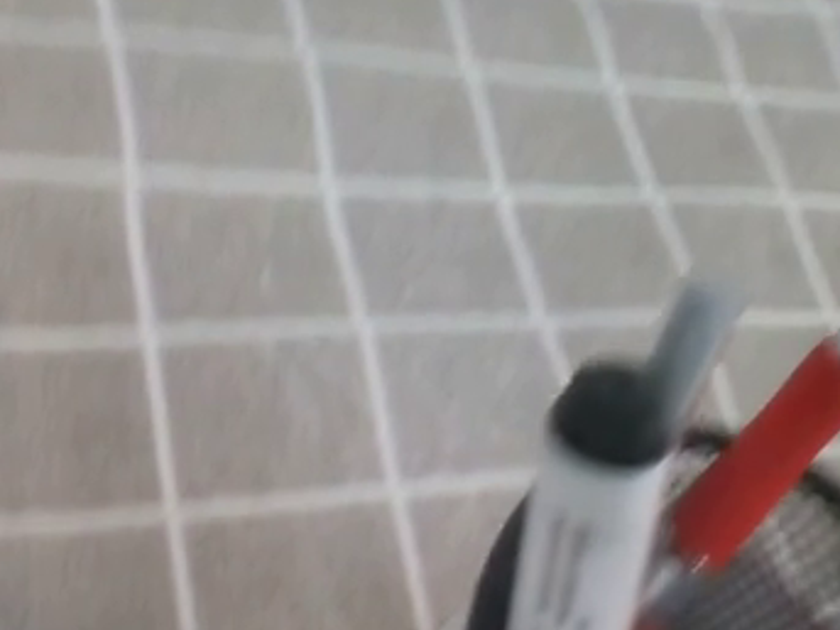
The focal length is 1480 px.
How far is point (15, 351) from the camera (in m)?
0.304
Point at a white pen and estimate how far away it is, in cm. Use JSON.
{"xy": [579, 565], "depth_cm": 18.6}
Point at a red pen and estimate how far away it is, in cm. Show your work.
Pixel: (792, 422)
Opposite edges: (744, 428), (800, 476)
Apparent size = sqrt((800 - 744)**2 + (476 - 428)**2) = 74 px
True size ~ 1.1 cm
Depth = focal length * true size / apparent size = 1480 * 1.1 / 74 = 22.0 cm
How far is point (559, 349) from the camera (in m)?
0.366
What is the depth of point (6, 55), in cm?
34.3
